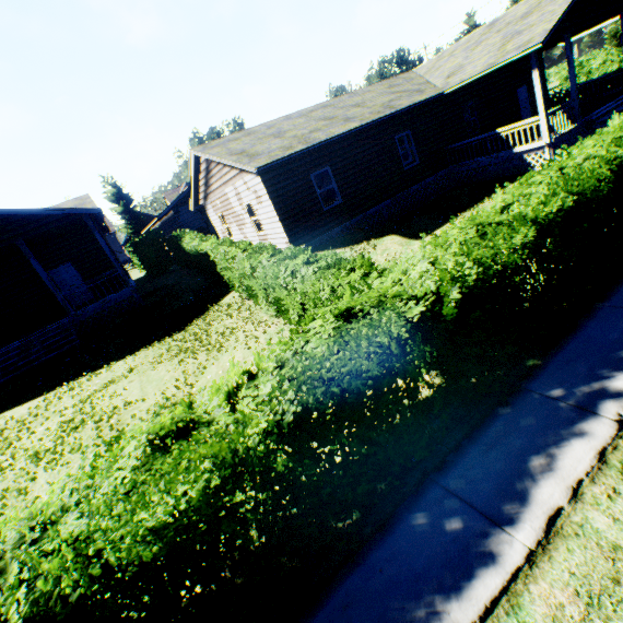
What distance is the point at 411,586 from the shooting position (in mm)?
3210

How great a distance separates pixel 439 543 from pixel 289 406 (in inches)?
78.2

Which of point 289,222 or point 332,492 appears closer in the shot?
point 332,492

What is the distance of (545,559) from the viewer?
294 cm

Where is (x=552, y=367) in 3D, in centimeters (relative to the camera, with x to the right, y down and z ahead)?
(330, 76, 468)

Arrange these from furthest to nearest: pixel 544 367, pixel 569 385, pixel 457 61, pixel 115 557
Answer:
1. pixel 457 61
2. pixel 544 367
3. pixel 569 385
4. pixel 115 557

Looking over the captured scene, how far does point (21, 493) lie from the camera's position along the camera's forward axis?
6.74 metres

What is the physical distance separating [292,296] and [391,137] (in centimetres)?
1150

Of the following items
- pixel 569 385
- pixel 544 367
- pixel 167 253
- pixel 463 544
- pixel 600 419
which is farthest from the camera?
pixel 167 253

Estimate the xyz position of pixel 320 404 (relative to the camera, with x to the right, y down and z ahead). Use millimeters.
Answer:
(99, 925, 3528)

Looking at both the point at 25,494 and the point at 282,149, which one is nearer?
the point at 25,494

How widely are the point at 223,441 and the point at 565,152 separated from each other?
7423 mm

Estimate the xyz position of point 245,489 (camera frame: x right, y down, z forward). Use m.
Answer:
(-0.61, 1.63, 3.32)

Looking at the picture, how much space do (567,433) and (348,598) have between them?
2.86m

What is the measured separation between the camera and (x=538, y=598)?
2756 mm

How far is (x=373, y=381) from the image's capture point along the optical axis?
3748 millimetres

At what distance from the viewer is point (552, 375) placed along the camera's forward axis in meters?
4.57

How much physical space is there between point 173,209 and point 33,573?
26297 millimetres

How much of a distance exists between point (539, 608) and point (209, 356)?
8765 millimetres

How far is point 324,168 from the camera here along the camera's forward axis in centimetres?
1453

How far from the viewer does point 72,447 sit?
736 centimetres

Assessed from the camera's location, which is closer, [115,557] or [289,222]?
[115,557]

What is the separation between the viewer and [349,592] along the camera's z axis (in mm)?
3388
